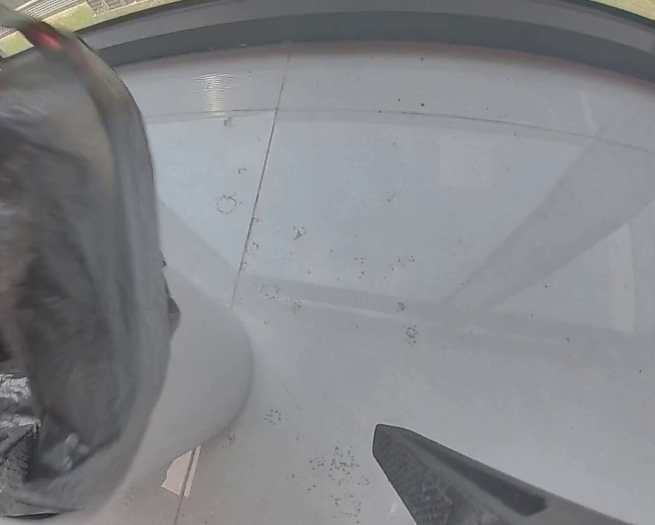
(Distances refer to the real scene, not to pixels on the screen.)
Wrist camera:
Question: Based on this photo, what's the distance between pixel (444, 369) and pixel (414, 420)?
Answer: 2.3 in

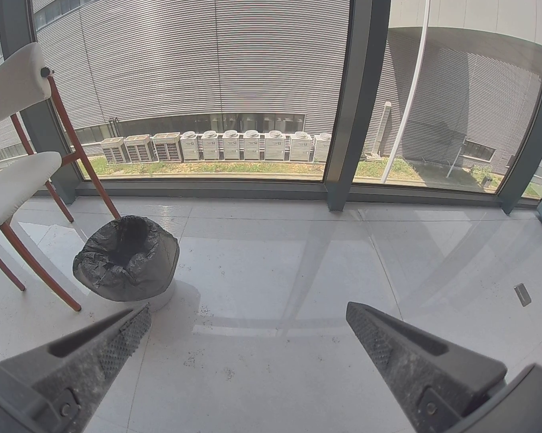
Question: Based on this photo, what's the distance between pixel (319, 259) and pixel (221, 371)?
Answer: 19.5 in

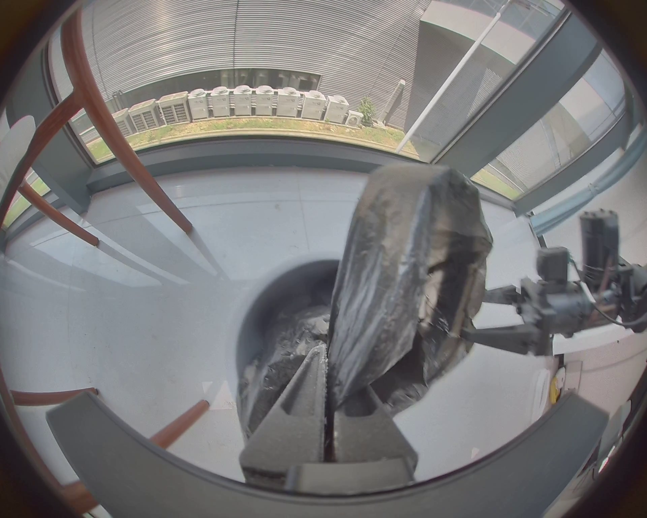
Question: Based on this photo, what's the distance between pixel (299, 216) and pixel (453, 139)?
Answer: 29.6 in

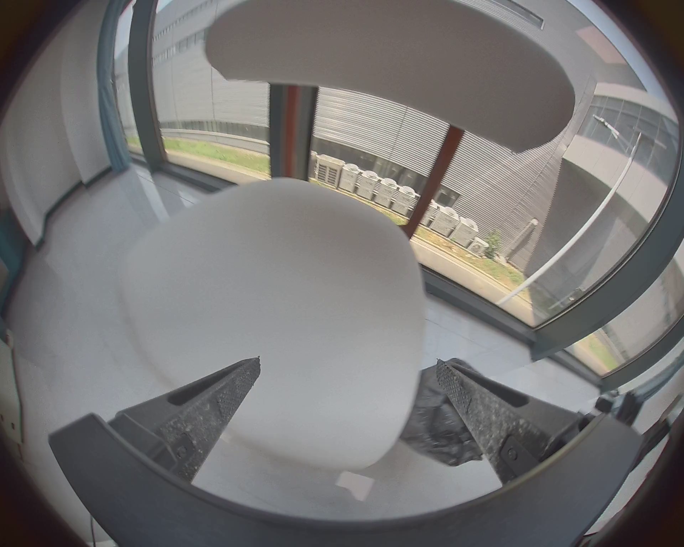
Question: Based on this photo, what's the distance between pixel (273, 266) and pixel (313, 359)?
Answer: 4.4 in

